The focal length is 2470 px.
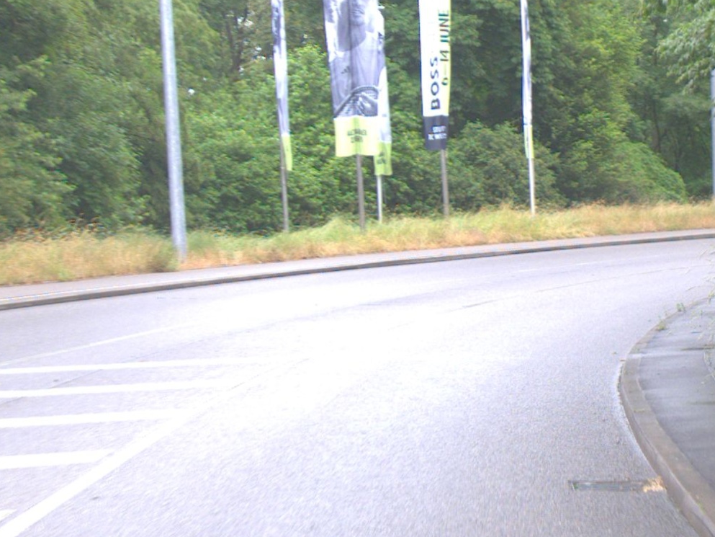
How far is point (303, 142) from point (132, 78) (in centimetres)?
1116

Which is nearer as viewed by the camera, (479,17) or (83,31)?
(83,31)

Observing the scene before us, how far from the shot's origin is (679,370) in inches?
850

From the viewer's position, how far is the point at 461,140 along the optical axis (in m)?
69.1

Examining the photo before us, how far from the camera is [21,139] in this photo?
162ft

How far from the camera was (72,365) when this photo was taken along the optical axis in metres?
23.0

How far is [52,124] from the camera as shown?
51395 mm

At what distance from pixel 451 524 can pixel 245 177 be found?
2224 inches

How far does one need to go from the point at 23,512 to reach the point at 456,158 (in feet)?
207

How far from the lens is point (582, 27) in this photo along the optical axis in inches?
3130

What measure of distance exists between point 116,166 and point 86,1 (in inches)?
171

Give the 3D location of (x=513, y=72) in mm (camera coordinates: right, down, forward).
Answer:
(5041, -6273, 79674)

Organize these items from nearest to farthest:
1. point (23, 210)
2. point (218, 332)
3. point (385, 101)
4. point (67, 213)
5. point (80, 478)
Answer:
point (80, 478)
point (218, 332)
point (23, 210)
point (67, 213)
point (385, 101)

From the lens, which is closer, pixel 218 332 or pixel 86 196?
pixel 218 332

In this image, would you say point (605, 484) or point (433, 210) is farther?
point (433, 210)

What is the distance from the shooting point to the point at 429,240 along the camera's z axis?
63.4 m

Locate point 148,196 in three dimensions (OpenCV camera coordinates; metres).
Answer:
(-5.04, -1.73, 59.58)

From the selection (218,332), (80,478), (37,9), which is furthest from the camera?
(37,9)

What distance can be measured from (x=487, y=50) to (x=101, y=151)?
23.3 m

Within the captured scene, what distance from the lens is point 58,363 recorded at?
2301 cm

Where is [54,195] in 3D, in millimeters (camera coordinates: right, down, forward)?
(-6479, -1547, 52743)

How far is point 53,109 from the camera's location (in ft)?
187

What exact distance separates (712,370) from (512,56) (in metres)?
58.6
